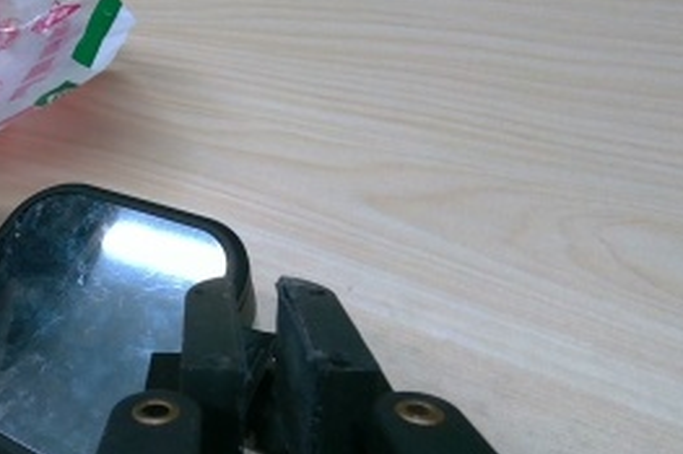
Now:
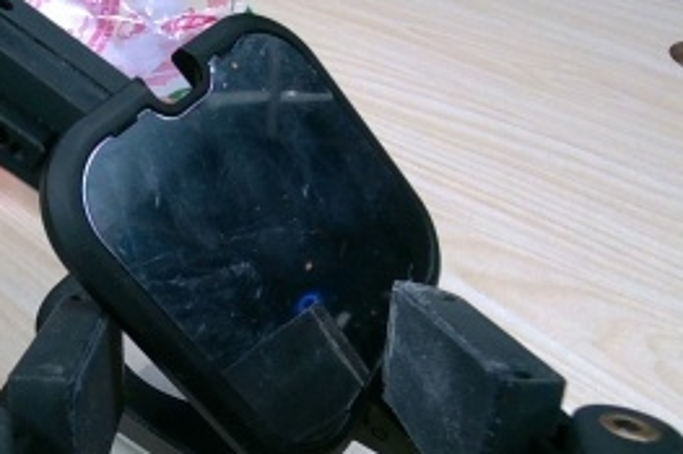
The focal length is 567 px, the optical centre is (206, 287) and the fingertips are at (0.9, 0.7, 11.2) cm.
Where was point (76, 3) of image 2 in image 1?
out of view
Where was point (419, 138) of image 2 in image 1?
[318, 68]
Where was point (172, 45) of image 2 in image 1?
[42, 46]
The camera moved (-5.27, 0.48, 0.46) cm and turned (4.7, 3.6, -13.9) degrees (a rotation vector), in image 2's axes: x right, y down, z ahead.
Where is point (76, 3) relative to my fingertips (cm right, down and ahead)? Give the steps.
In image 1: out of view, so can't triangulate
Depth by eye: about 30.4 cm
Right of the camera: about -7.0 cm
Down from the camera: about -15.4 cm
From the fingertips = (right, down, depth) - fingertips = (-7.0, -15.4, 30.4) - (0.9, 0.7, 11.2) = (-7.9, -16.1, 19.2) cm
Between the fingers? no
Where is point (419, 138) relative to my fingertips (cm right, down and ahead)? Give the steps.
In image 1: (318, 68)
Lens distortion: small
Corrected for the turn = (318, 68) rotated by (-4.7, -3.6, 13.9) degrees = (321, 149)
Shift in x = 321 - 419 = -98 px
Pixels from centre = 321 - 206 = 115 px
Depth = (focal length * move right - pixels from centre * move ahead) / shift = (567 * (-5.27) - 115 * 0.46) / (-98) = (-2988.09 - 52.9) / (-98) = -3040.99 / (-98) = 31.0 cm
Right of the camera = (x - centre x) * depth / focal length = (419 - 206) * 31.0 / 567 = 11.6 cm
Down from the camera = (y - centre y) * depth / focal length = (138 - 287) * 31.0 / 567 = -8.1 cm
From the fingertips = (right, down, depth) - fingertips = (11.6, -8.1, 31.0) - (0.9, 0.7, 11.2) = (10.7, -8.8, 19.8) cm
Between the fingers? no
